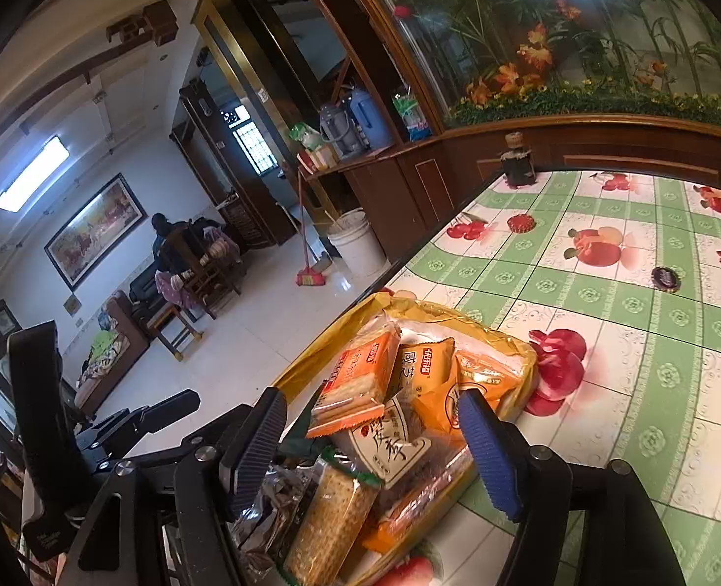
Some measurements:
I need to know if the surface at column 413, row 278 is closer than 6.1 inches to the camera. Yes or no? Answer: no
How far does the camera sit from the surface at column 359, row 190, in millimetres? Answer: Roughly 1668 millimetres.
